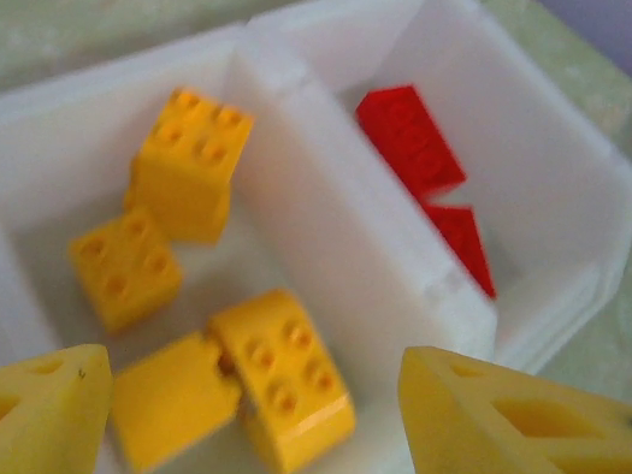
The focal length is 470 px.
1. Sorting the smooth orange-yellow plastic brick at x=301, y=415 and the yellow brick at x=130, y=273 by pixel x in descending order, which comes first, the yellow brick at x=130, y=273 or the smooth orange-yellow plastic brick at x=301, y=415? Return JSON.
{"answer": "the smooth orange-yellow plastic brick"}
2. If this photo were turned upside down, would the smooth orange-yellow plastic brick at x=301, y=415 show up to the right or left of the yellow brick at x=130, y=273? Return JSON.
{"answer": "left"}
